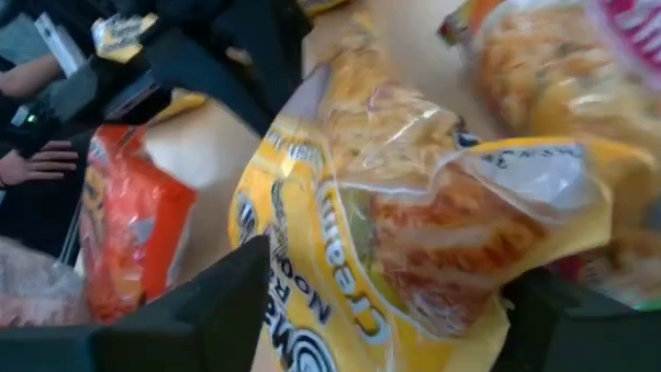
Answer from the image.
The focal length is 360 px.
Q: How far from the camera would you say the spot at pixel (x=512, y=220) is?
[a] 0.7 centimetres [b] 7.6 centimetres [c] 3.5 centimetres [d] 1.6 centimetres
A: b
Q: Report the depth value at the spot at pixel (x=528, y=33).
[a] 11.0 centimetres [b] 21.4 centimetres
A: a
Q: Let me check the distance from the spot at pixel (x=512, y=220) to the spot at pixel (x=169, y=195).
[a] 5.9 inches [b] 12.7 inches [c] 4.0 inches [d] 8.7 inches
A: a
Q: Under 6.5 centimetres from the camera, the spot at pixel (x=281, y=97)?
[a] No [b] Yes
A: a
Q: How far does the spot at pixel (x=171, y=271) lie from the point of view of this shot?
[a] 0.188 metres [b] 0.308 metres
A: a
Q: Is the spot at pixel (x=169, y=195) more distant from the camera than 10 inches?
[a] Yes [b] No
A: b
